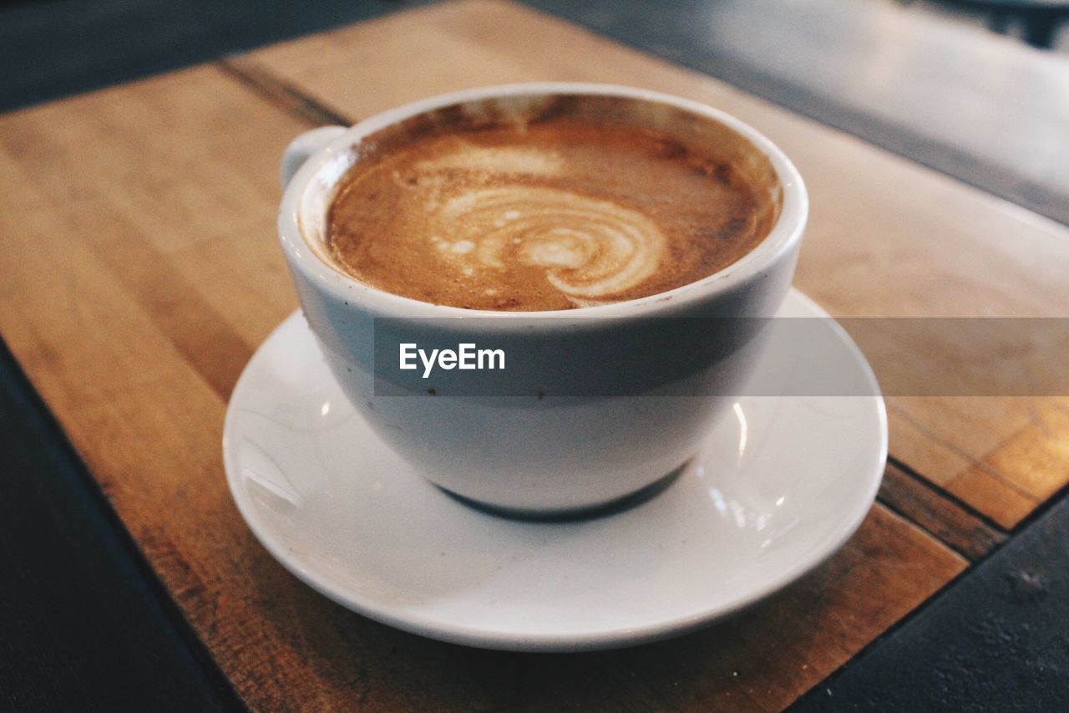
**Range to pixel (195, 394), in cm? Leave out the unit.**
34.6

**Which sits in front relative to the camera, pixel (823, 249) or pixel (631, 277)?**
pixel (631, 277)

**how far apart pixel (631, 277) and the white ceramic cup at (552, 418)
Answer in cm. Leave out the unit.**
4.8

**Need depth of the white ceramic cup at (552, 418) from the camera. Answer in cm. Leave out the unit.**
26.9

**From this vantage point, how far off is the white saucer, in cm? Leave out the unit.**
28.3

